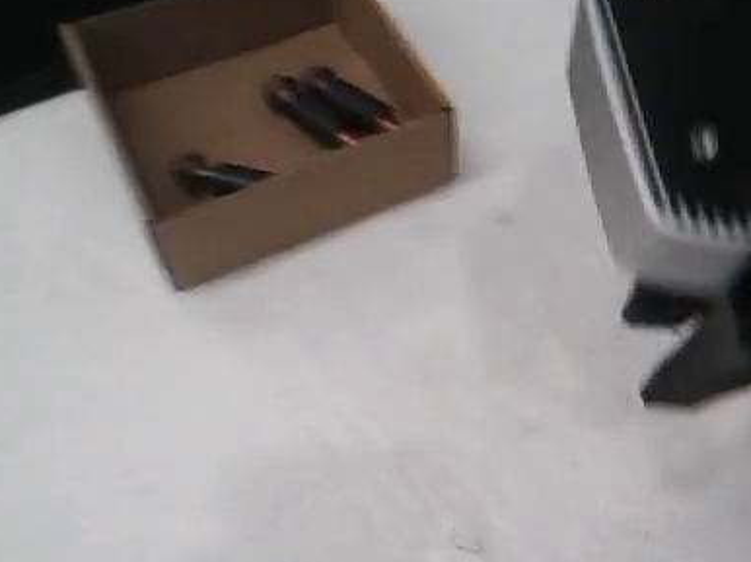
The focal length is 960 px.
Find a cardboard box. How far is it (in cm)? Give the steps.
Location: (261, 111)
Edge pixels: (122, 159), (410, 45)
Size in the image = sqrt((410 - 122)^2 + (159 - 45)^2) = 310 px
True size ≈ 16.3 cm
Distance = focal length * true size / size in the image = 960 * 16.3 / 310 = 50.5 cm
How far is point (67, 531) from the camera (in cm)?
40.0
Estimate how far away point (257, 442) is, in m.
0.421
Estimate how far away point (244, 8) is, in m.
0.533
